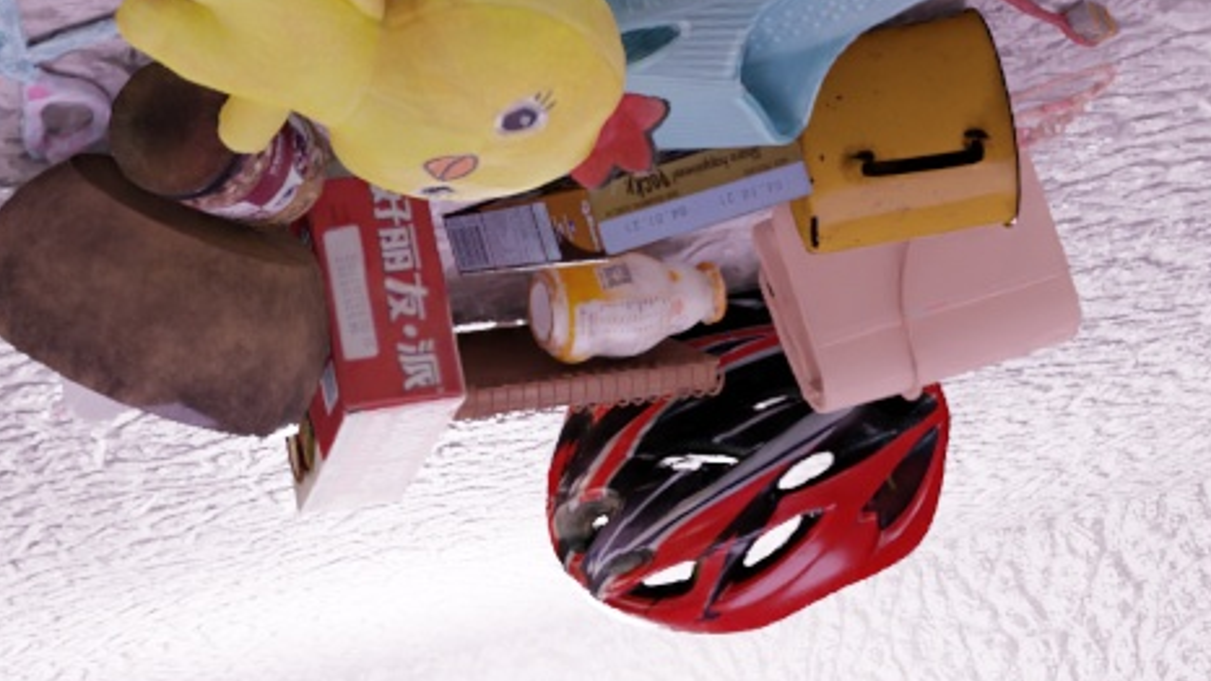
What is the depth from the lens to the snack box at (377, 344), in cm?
117.9
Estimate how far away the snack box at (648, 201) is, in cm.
110.1
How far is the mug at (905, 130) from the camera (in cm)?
106.4
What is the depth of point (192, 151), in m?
0.954
